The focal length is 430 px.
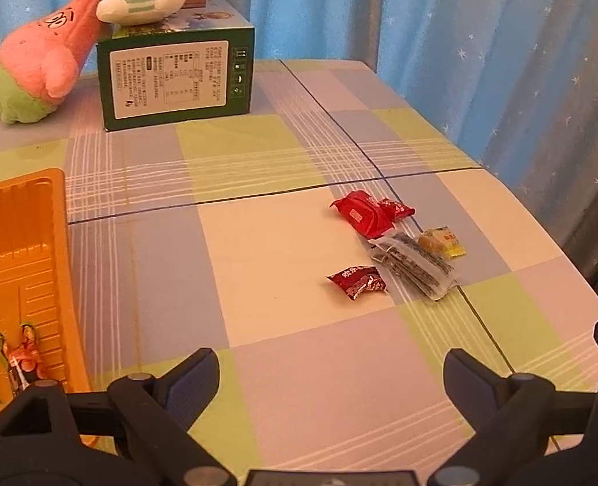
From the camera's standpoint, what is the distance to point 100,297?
1.098ft

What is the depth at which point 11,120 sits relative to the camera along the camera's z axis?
0.503 m

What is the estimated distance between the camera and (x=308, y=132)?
55.8 cm

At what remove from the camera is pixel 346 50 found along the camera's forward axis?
0.823m

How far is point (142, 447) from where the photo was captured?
0.232 ft

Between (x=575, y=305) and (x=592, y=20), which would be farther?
(x=592, y=20)

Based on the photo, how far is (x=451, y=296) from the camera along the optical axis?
1.241 ft

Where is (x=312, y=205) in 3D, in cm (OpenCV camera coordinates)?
(1.4, -4.0, 45.1)

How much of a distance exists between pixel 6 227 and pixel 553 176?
1249 mm

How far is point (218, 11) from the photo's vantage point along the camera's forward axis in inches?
21.76

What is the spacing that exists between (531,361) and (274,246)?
0.848 feet

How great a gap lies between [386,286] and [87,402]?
1.040 ft

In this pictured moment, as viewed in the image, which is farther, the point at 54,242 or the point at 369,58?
the point at 369,58

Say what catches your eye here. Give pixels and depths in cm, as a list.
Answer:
- checked table [285,347]: 32.4 cm
- green box [173,79]: 50.5 cm
- pink plush [41,59]: 46.6 cm

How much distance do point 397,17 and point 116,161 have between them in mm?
651

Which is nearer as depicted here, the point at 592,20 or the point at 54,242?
the point at 54,242

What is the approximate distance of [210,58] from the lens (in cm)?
50.4

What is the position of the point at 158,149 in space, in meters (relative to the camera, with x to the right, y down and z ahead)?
(-0.172, -0.113, 0.495)
